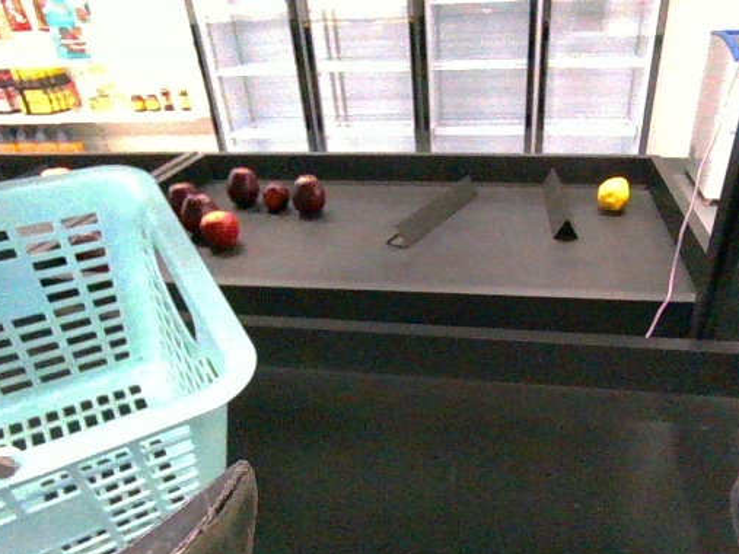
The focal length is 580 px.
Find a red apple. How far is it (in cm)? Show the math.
Pixel: (220, 225)
Opposite edges: (220, 210), (220, 248)
Size in pixels = 248 − 210 = 38 px
Physical size ≈ 7.6 cm
Depth = focal length × physical size / size in pixels = 580 × 7.6 / 38 = 116.0 cm
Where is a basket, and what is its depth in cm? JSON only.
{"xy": [111, 392], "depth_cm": 51.8}
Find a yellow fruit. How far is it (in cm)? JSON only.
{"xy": [612, 190], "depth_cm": 125.2}
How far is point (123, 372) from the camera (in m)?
0.525
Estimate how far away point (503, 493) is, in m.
0.619
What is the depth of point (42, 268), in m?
0.453
